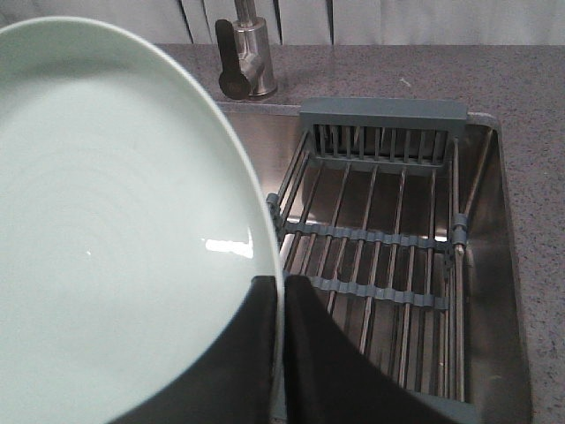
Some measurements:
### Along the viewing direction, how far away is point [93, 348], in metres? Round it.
About 0.16 m.

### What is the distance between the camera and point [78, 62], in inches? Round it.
It's about 7 in away.

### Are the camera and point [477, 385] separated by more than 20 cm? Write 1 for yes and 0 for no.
1

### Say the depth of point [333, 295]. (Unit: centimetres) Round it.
Somewhere near 42 cm.

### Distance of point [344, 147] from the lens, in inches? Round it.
Estimated at 22 in.

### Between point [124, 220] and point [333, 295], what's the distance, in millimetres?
Somewhere around 286 mm.

